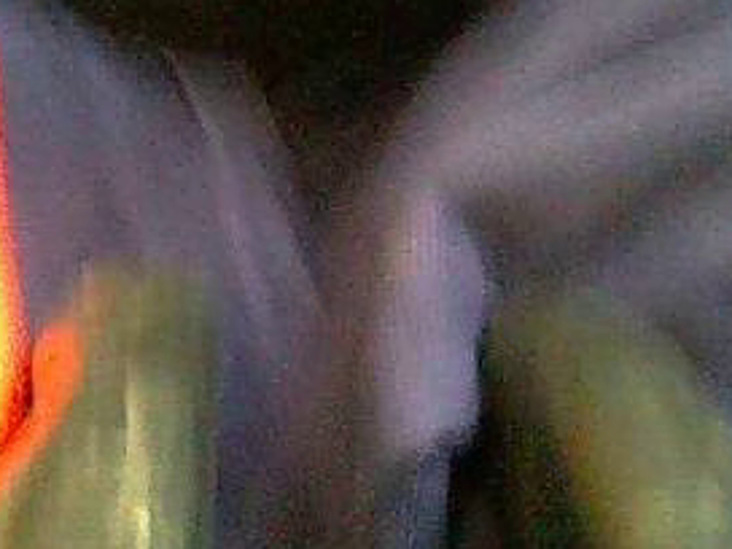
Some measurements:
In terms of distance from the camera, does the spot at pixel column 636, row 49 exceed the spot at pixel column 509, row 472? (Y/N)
Y
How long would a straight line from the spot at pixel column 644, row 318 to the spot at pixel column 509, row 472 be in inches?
1.1 inches
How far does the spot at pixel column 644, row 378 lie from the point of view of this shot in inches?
3.0 inches
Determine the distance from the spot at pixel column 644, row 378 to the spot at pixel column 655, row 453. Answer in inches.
0.3 inches
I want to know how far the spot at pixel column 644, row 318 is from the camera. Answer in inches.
4.1 inches
